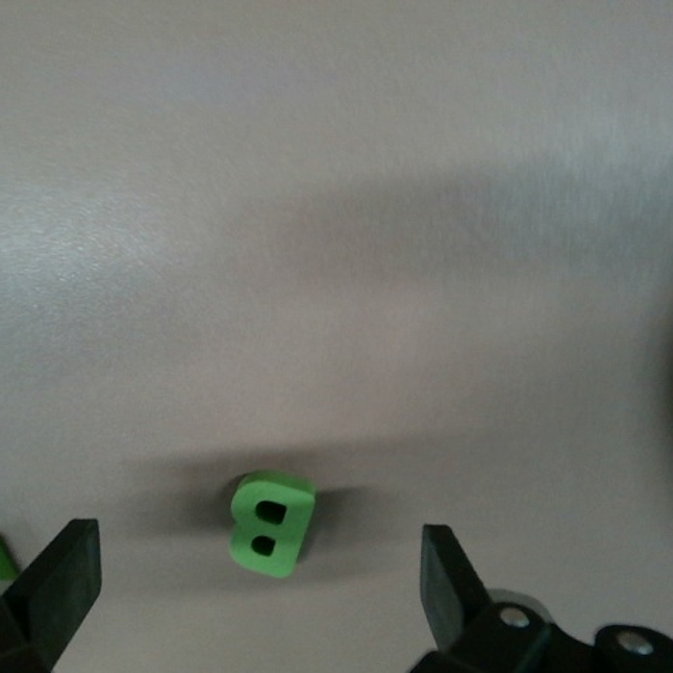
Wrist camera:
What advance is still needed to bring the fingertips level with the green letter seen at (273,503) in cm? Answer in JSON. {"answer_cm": 1.4}
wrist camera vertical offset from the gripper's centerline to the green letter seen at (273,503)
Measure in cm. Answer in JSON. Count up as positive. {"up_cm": 0.9}
